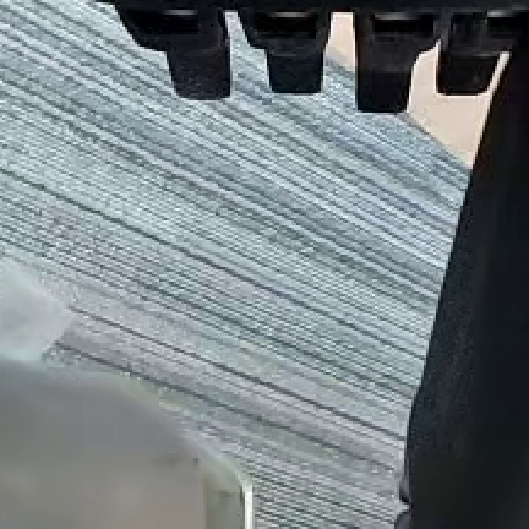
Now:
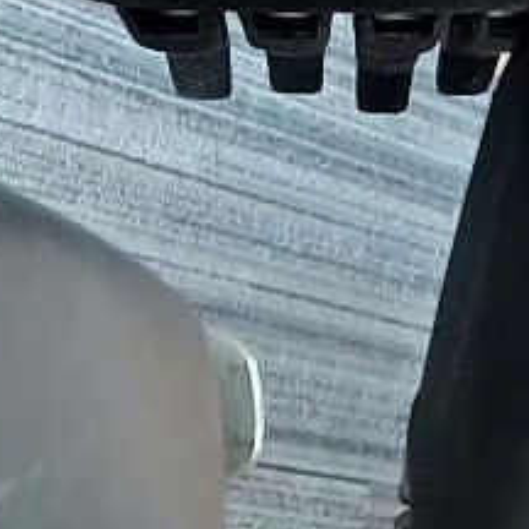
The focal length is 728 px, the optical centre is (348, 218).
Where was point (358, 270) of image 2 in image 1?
[326, 361]
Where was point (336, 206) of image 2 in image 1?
[312, 293]
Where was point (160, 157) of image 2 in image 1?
[140, 220]
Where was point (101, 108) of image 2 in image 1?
[87, 163]
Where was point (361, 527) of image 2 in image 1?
out of view
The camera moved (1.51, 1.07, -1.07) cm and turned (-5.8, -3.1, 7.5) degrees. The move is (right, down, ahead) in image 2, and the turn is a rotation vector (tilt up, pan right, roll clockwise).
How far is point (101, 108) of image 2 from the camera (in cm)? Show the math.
Same point in image 1: (87, 163)
Lens distortion: small
Without the rotation = (87, 163) rotated by (5.8, 3.1, -7.5) degrees = (118, 122)
Disparity in x = 118 - 101 = 17 px
Pixels from centre = 118 - 348 = -230 px
Depth = (focal length * move right - pixels from centre * move ahead) / disparity = (728 * 1.51 - (-230) * (-1.07)) / 17 = (1099.28 - 246.1) / 17 = 853.18 / 17 = 50.2 cm
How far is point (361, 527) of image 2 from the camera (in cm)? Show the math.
Same point in image 1: out of view, so can't triangulate
Depth: about 53.2 cm
